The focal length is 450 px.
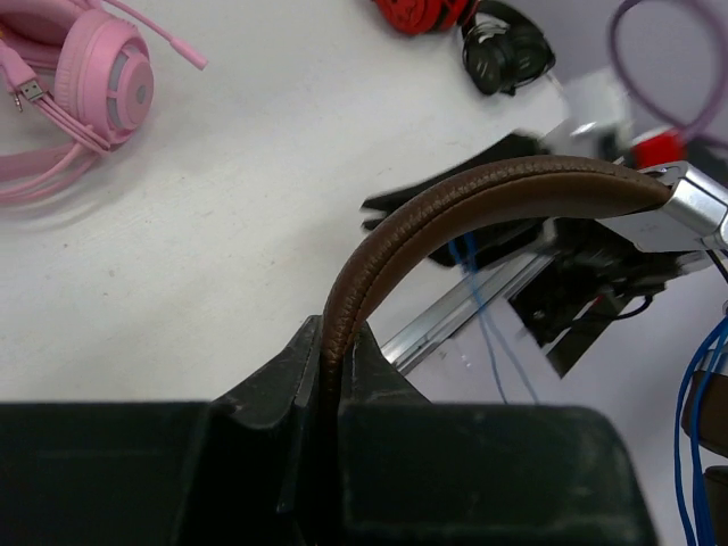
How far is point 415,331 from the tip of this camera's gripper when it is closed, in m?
0.339

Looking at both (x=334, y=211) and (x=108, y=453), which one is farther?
(x=334, y=211)

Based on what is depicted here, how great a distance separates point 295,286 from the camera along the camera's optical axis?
1.471ft

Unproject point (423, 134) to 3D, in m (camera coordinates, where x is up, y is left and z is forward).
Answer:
(0.178, -0.085, 0.557)

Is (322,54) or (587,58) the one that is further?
(587,58)

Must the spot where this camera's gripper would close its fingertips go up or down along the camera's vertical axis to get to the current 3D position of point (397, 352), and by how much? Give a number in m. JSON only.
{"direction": "down", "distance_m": 0.061}

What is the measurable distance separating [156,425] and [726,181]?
1.179 ft

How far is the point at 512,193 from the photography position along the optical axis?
4.50 inches

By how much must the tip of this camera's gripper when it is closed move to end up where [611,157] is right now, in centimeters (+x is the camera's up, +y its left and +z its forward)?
(8.2, -14.4, 9.1)

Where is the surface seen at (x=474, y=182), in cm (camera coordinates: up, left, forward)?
(2.4, -3.0, 11.2)

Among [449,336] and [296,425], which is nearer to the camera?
[296,425]

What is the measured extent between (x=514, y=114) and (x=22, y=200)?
588mm

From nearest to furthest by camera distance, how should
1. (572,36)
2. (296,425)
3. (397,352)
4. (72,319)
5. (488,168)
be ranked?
1. (296,425)
2. (488,168)
3. (72,319)
4. (397,352)
5. (572,36)

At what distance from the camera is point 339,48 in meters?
0.551

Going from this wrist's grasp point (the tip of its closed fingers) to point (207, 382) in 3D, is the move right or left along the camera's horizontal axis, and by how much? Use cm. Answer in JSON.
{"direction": "left", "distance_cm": 12.6}

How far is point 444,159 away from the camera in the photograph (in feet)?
1.828

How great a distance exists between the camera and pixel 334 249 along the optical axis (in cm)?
47.4

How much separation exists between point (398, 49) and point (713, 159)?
0.412 metres

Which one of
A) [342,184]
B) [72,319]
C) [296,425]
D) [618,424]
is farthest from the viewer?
[618,424]

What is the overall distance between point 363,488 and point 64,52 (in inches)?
16.55

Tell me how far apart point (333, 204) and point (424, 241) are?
0.383 m

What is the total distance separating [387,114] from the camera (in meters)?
0.547

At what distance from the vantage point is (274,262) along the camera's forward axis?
1.471 ft

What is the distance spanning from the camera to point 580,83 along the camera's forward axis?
0.249 meters

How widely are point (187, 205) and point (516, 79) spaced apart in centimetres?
45.7

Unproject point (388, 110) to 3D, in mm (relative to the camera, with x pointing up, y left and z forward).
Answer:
(205, -41, 549)

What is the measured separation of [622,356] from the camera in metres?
0.568
